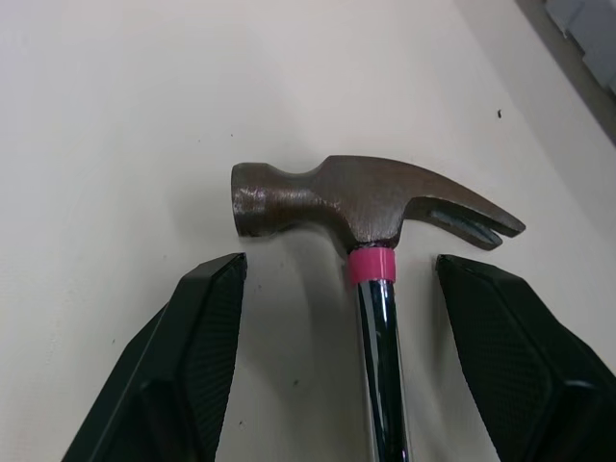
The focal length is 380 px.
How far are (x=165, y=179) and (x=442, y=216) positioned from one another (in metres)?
0.08

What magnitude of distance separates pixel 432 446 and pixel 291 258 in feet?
0.19

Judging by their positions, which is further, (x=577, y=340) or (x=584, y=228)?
(x=584, y=228)

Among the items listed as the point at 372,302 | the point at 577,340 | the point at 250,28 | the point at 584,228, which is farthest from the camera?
the point at 250,28

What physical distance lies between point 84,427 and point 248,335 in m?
0.04

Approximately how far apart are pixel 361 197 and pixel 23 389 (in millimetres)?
96

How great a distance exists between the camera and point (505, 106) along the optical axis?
0.12 metres

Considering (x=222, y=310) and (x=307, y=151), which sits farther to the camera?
(x=307, y=151)

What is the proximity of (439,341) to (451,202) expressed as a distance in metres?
0.04

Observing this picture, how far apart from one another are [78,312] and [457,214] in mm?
104

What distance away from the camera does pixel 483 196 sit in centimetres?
11.2

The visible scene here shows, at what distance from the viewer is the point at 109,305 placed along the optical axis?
0.327 feet

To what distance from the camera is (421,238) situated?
11.0 cm

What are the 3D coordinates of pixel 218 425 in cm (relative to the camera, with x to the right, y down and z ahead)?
(-1.8, 3.9, 7.4)

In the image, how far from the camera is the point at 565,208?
0.366ft

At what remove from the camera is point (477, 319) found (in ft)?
0.26

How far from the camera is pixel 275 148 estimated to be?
0.378 ft

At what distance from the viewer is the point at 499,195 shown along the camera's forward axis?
11.2cm

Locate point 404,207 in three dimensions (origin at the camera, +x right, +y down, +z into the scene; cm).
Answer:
(2.3, -0.5, 9.5)

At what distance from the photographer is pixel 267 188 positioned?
0.09 metres

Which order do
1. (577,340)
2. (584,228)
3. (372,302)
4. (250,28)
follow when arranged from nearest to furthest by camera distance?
(577,340) < (372,302) < (584,228) < (250,28)

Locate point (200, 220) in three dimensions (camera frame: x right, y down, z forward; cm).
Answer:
(-3.1, -0.2, 10.7)

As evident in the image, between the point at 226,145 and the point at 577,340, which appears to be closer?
the point at 577,340
